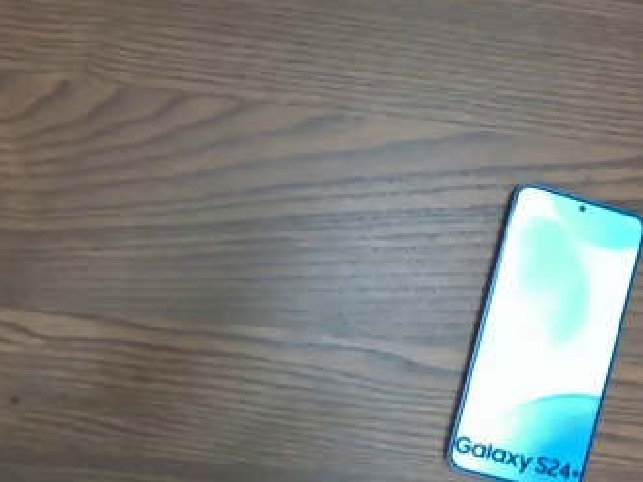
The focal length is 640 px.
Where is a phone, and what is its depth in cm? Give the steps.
Pixel: (571, 241)
Edge pixels: (479, 323), (612, 358)
Span in the image = √((612 − 479)² + (358 − 323)²) = 138 px
Actual span ≈ 7.5 cm
Depth = focal length × actual span / span in the image = 640 × 7.5 / 138 = 34.8 cm
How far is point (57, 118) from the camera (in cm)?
33.0
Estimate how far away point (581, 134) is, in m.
0.350
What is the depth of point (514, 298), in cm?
33.9
